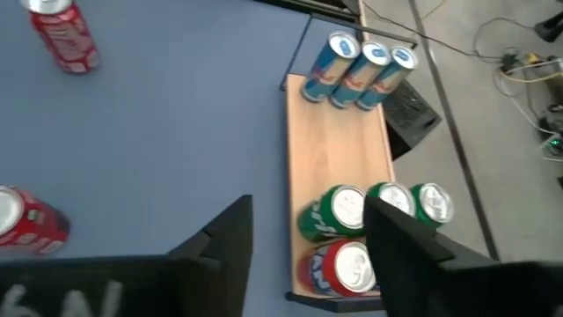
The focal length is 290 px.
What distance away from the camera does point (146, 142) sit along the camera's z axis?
0.472m

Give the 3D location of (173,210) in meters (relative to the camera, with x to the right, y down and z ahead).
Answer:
(-0.174, 0.079, 0.442)

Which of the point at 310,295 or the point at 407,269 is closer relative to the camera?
the point at 407,269

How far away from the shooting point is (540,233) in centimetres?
183.7

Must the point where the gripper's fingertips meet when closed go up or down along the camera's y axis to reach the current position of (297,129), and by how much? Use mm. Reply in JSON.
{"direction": "up", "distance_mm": 74}

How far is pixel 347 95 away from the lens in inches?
20.93

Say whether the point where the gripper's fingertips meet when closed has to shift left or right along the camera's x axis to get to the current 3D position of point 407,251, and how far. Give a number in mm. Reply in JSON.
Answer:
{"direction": "right", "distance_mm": 22}

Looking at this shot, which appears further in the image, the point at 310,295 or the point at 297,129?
the point at 297,129

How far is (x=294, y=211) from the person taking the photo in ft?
1.511

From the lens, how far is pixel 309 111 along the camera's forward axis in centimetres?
54.5

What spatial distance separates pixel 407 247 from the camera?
0.074m

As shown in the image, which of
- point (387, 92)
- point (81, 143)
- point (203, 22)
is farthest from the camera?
point (203, 22)

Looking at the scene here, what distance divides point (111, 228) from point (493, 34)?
134.87 inches

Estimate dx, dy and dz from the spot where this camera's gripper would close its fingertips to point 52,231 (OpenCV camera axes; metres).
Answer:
(-0.291, 0.067, 0.229)

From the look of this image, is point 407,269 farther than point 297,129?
No

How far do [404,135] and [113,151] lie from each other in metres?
0.921

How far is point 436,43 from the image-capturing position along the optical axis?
2.337m

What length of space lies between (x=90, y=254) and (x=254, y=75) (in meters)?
0.429

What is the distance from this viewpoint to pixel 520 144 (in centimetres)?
214.6

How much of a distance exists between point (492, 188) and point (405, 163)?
2.248 feet

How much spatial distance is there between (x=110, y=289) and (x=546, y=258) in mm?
2474

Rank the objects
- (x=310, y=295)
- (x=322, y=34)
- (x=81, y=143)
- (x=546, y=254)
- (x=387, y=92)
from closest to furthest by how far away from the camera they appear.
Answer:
(x=310, y=295) < (x=81, y=143) < (x=387, y=92) < (x=322, y=34) < (x=546, y=254)

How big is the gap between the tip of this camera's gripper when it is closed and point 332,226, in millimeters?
255

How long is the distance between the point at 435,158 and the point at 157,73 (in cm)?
176.4

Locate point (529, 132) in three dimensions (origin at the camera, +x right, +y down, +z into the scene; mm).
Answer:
(1944, -219, 2239)

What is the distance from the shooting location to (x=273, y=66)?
629mm

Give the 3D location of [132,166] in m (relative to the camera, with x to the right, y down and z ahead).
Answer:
(-0.243, 0.011, 0.450)
